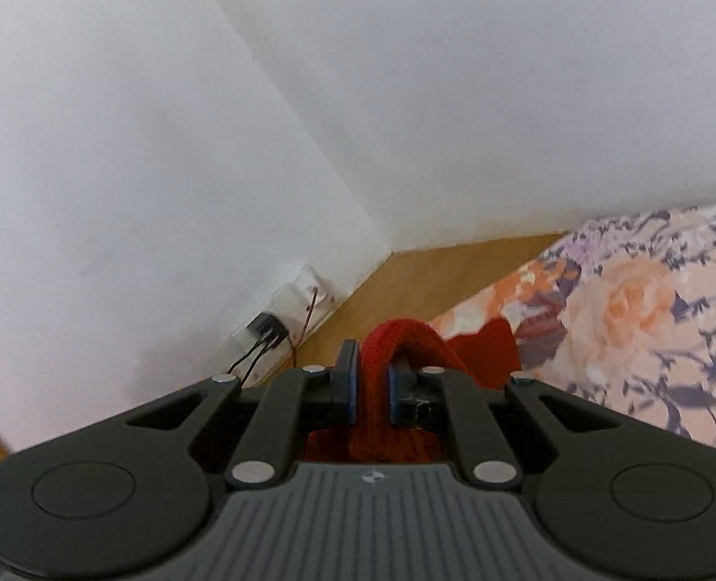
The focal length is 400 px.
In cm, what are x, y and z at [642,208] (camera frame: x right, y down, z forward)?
(32.1, -8.7, 37.5)

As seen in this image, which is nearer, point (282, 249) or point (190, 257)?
point (190, 257)

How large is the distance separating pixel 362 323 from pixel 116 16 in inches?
27.24

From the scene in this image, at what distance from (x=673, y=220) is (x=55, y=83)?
86.9 centimetres

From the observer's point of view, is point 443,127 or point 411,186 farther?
point 411,186

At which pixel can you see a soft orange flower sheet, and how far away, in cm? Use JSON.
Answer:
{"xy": [667, 316], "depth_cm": 25.7}

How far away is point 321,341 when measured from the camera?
67.9 cm

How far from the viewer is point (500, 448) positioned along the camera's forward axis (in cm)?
6.4

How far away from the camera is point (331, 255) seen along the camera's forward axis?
73.9cm

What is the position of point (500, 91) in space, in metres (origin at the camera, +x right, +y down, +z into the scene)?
(0.163, -0.226, 0.409)

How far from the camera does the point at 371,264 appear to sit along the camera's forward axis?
0.78m

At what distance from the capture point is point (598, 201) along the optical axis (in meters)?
0.42

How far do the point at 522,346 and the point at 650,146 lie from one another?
0.815 feet

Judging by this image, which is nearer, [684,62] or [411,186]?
[684,62]

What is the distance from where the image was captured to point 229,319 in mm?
647

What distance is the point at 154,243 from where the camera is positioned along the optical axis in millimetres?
582

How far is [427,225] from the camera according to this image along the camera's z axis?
2.207 ft

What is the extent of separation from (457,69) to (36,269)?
2.151 ft
